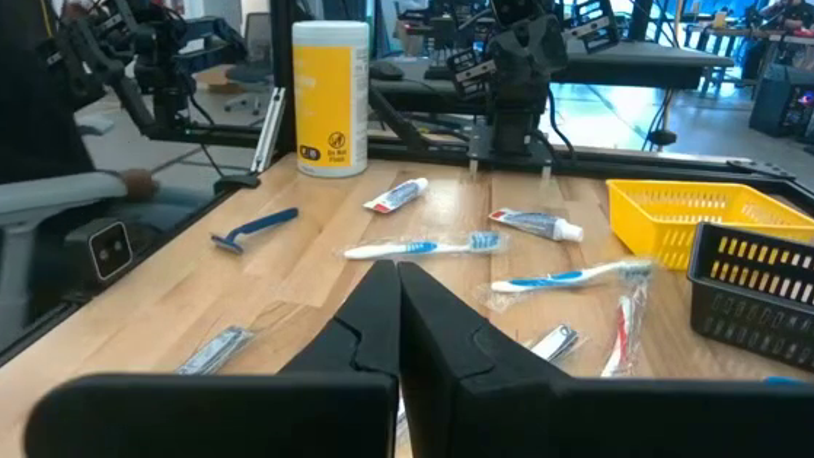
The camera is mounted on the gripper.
How far must you still advance to be level with the toothbrush at (485, 241)? Measure in centimetres. Format: JSON
Answer:
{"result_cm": 35.8}
How far is the yellow basket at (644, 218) from the end effector fingertips? Measure in centimetres. Format: JSON
Answer:
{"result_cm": 43.1}
For alignment with the toothbrush at (485, 241), would you move the gripper left or right? Format: JSON
Answer:
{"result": "right"}
